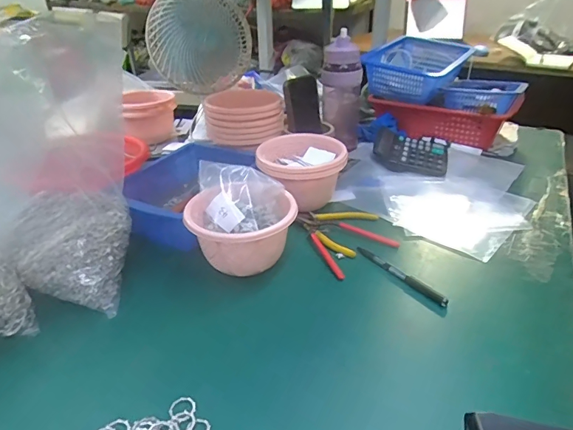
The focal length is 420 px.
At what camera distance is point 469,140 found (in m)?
0.950

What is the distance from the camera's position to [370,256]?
0.605 meters

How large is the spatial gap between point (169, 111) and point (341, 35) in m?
0.445

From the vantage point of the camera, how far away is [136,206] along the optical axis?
60.3cm

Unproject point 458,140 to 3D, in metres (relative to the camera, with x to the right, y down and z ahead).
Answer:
(0.403, -0.174, 0.975)

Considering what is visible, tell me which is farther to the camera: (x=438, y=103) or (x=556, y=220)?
(x=438, y=103)

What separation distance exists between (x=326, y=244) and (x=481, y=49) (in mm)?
1745

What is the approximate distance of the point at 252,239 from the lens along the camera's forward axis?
51.9 centimetres

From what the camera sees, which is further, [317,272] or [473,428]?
[317,272]

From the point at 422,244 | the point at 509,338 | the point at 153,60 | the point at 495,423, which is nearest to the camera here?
the point at 495,423

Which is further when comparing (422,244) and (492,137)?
(492,137)

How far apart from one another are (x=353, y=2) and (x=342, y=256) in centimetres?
226.6

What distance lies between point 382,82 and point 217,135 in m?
0.402

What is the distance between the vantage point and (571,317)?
1.666 feet

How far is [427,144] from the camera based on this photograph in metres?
0.888

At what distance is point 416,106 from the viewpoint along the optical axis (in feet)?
3.091

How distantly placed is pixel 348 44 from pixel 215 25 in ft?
0.936

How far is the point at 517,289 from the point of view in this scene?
0.542 meters

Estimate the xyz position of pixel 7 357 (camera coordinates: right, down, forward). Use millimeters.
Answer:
(-312, 159, 466)

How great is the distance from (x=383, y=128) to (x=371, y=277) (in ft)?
1.585

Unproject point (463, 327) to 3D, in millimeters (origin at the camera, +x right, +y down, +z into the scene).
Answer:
(208, 133, 490)

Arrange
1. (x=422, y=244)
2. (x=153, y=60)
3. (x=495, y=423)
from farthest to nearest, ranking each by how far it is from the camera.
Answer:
(x=153, y=60) > (x=422, y=244) > (x=495, y=423)

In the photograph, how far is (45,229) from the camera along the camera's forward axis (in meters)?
0.564
